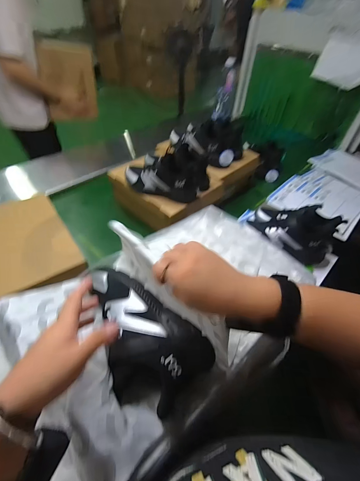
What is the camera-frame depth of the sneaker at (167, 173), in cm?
69.8
